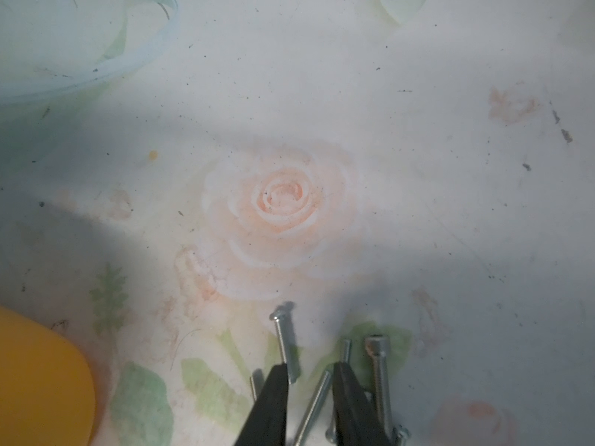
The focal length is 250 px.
Of pixel <350, 343> and pixel <282, 191>, the camera is closer to pixel <350, 343>.
Of pixel <92, 268> and pixel <200, 387>, the camera is closer to pixel <200, 387>.
The camera sees pixel <546, 20> at a depth of 0.17 metres.
Looking through the camera, pixel <367, 123> is about 0.16 metres away.
As the crow flies, pixel <367, 123> to pixel <546, 20> is 0.15 metres.
